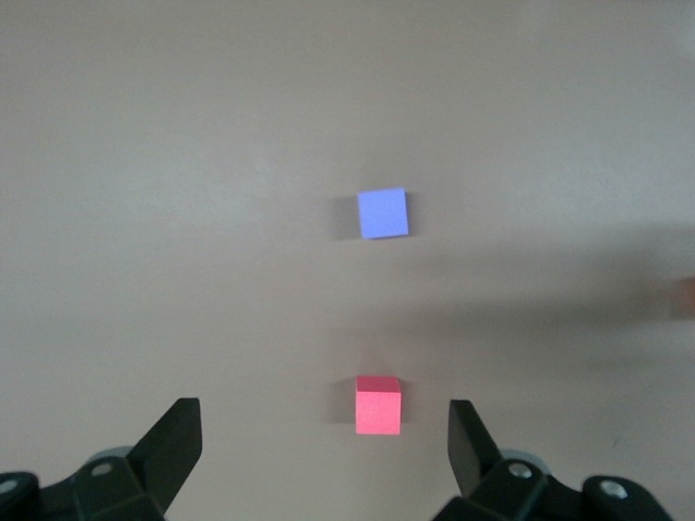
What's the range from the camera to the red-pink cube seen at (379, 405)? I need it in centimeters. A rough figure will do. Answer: about 58 cm
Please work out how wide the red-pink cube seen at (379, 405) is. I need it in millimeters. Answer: about 65 mm
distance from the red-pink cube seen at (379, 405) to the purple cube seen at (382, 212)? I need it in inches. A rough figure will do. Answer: about 10 in
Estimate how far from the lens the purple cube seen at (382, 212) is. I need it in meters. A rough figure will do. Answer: about 0.55 m
